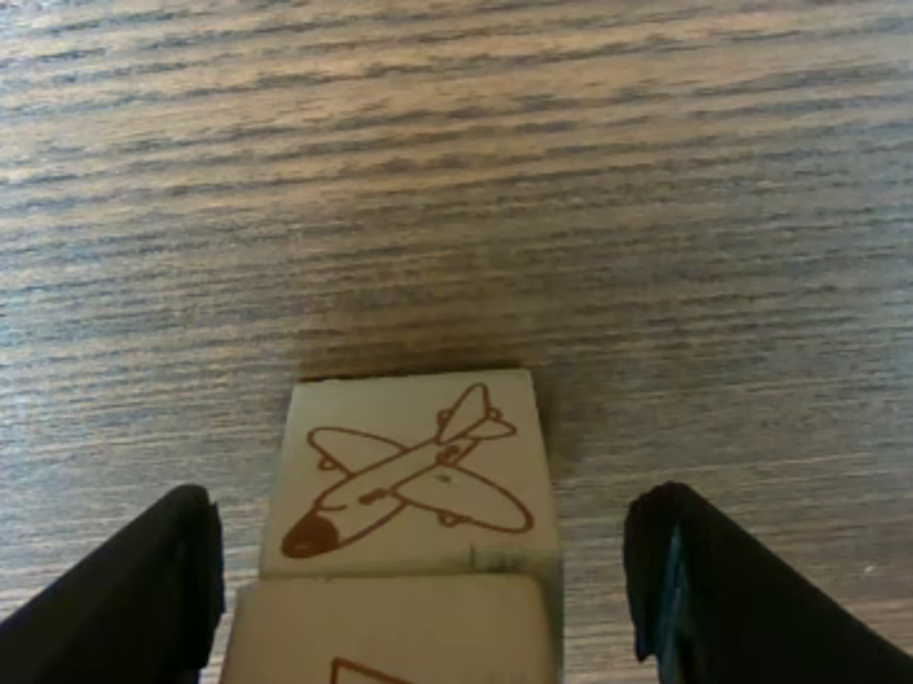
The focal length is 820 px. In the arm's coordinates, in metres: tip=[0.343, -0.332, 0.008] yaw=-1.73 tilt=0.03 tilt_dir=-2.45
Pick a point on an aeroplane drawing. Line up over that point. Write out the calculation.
Aeroplane drawing: at (403, 476)
Spot straight below the gripper: (427, 428)
Error right in the image ≈ -0.003 m
Error up in the image ≈ 0.010 m (measured in the arm's xy plane; from this camera angle, the point appears below the landing spot)
Image right, in the arm's axes = (cos(yaw), sin(yaw)) = (cos(-1.73), sin(-1.73)) = (-0.159, -0.987)
Image up, in the arm's axes = (-sin(yaw), cos(yaw)) = (0.987, -0.159)
Move = error right * image right + error up * image up = -0.003 * (-0.159, -0.987) + 0.010 * (0.987, -0.159) = (0.010, 0.001) m
New position = tip + move = (0.343, -0.332) + (0.010, 0.001) = (0.353, -0.331) m
Distance to move = sqrt(0.010^2 + 0.001^2) = 0.010 m
Already lined up (within 0.02 m)? 0.010 < 0.02, so yes
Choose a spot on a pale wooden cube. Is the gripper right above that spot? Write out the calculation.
Pale wooden cube: at (421, 629)
Spot straight below the gripper: (427, 428)
Error right in the image ≈ -0.001 m
Error up in the image ≈ 0.010 m (measured in the arm's xy plane; from this camera angle, the point appears below the landing spot)
Image right, in the arm's axes = (cos(yaw), sin(yaw)) = (cos(-1.73), sin(-1.73)) = (-0.159, -0.987)
Image up, in the arm's axes = (-sin(yaw), cos(yaw)) = (0.987, -0.159)
Move = error right * image right + error up * image up = -0.001 * (-0.159, -0.987) + 0.010 * (0.987, -0.159) = (0.010, -0.001) m
New position = tip + move = (0.343, -0.332) + (0.010, -0.001) = (0.353, -0.333) m
Distance to move = sqrt(0.010^2 + (-0.001)^2) = 0.010 m
Lined up (within 0.02 m)? 0.010 < 0.02, so yes
